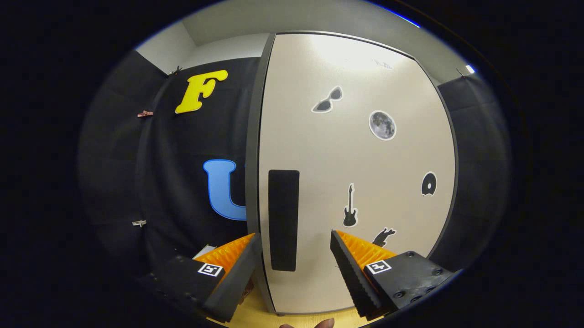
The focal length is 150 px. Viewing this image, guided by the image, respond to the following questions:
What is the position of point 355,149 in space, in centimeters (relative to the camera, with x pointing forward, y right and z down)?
(17.4, 7.4, -2.9)

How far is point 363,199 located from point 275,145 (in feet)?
0.441

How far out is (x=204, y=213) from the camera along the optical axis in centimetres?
63.7

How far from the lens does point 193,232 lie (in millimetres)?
621

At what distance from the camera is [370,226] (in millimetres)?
174

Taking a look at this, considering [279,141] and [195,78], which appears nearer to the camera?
[279,141]

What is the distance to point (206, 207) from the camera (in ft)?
2.100

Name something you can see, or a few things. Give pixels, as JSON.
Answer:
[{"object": "round dark disc", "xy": [428, 184]}]

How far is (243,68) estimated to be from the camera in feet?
2.200

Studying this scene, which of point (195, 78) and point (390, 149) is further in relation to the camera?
point (195, 78)

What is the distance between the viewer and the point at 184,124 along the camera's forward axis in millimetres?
629

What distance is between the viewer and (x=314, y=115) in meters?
0.171

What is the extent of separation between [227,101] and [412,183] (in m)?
0.852

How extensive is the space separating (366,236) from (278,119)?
0.704ft

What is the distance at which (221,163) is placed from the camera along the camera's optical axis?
2.133 ft

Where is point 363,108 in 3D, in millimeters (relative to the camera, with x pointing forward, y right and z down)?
(173, 92, -96)

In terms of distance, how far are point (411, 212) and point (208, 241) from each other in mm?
883
